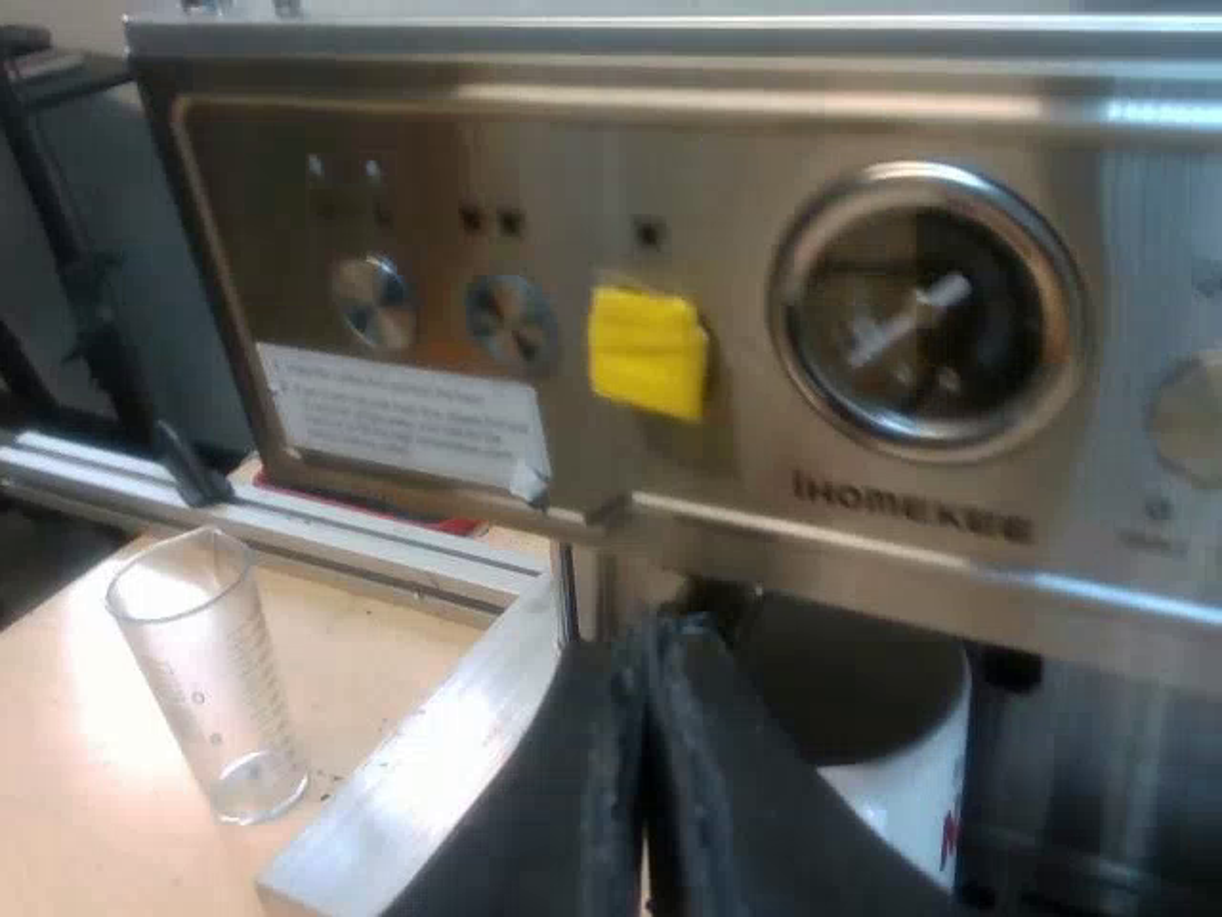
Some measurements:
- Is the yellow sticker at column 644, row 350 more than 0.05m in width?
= No
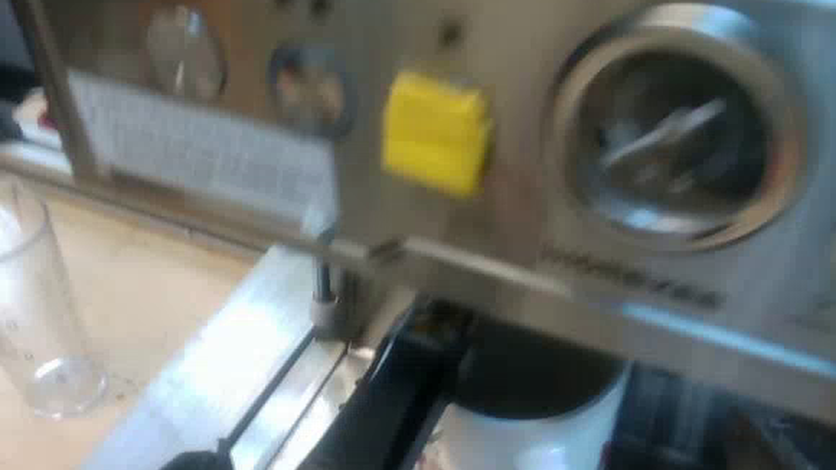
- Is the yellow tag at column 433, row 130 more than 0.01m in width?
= Yes
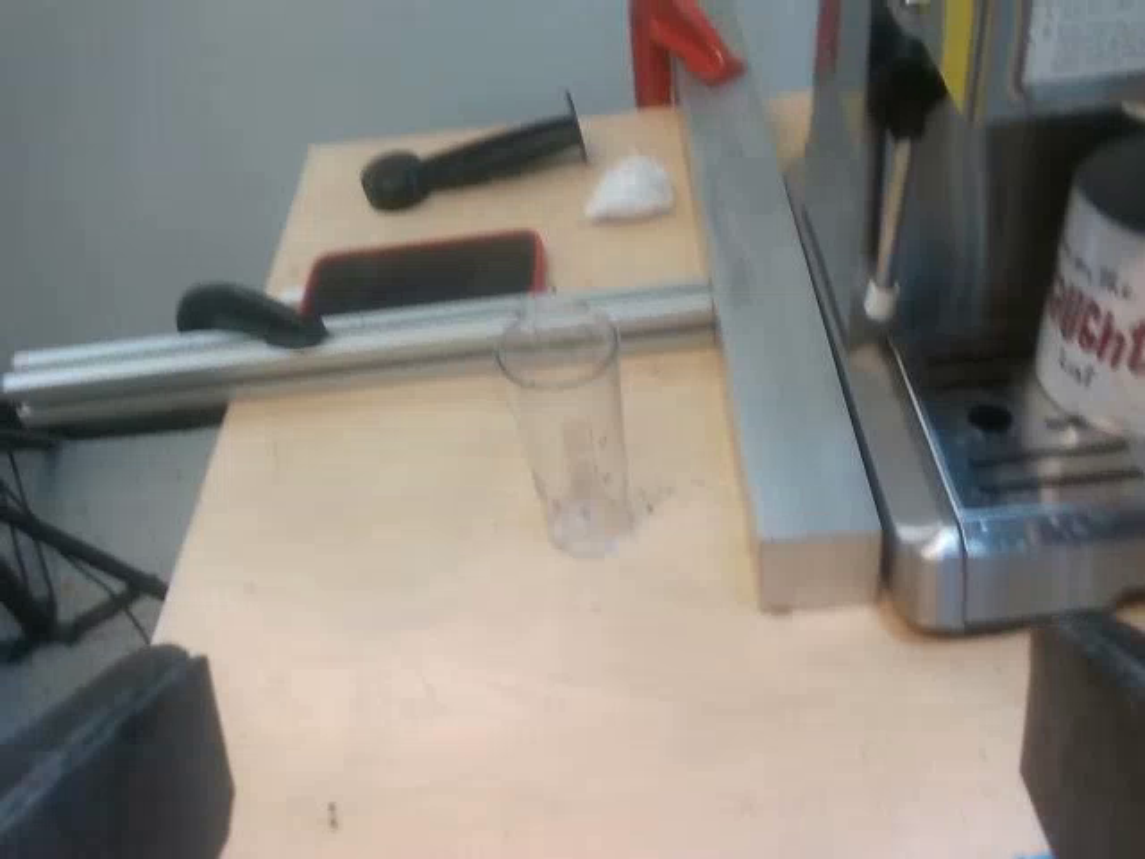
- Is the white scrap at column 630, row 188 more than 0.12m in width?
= No
